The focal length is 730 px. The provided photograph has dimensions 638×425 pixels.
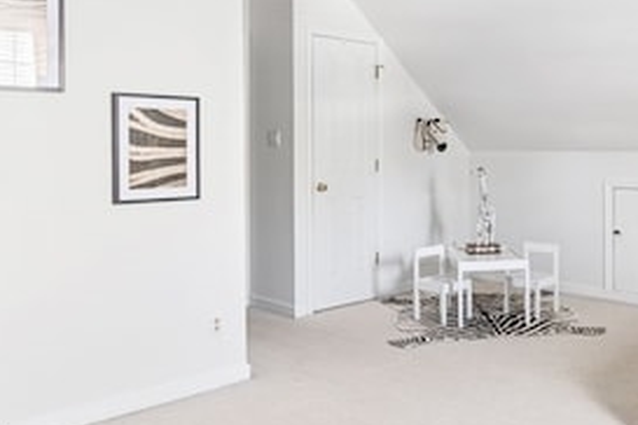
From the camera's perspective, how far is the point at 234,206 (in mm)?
4095

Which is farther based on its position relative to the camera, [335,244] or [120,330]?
[335,244]

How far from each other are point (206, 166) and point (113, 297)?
0.77m

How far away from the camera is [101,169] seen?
3.63 metres

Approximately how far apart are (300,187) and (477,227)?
189 centimetres

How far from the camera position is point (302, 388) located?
3.91 meters

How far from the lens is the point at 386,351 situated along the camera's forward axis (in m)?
4.46

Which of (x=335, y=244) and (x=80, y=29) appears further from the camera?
(x=335, y=244)

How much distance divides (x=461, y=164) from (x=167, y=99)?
337 cm

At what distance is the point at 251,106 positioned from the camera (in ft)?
18.5

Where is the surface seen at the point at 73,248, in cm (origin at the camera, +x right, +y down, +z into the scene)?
(-105, 14, 359)

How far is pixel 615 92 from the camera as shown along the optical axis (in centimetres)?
470

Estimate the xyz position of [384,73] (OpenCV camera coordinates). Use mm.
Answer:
(537, -1123, 5808)

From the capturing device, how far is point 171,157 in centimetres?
383

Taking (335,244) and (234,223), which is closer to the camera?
(234,223)

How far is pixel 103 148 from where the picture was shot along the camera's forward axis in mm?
3622

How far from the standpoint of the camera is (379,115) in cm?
581

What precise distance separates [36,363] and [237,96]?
1546 millimetres

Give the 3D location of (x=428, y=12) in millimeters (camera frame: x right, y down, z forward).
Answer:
(777, -1418, 5018)

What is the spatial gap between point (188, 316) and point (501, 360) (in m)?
1.72

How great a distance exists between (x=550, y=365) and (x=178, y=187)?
2.21m
